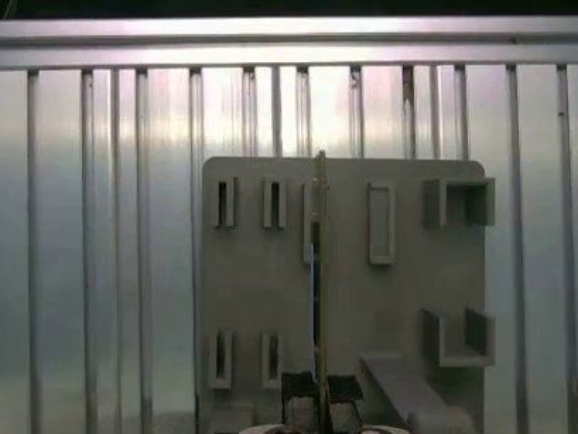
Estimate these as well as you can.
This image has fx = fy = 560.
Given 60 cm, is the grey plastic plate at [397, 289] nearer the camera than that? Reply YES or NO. YES.
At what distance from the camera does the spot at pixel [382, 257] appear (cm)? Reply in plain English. In camera coordinates, the spot at pixel [382, 257] has a depth of 39.9 cm.
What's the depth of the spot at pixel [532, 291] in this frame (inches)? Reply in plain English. Seen from the camera, the spot at pixel [532, 291] lies at a depth of 16.7 in.
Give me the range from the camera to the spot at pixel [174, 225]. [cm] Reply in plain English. From the lens, the spot at pixel [174, 225] is about 41.1 cm away.
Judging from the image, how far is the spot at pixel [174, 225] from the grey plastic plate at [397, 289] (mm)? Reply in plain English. The vector from the spot at pixel [174, 225] to the grey plastic plate at [397, 289] has a length of 169 mm.
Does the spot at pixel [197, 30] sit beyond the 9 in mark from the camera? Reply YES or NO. YES.
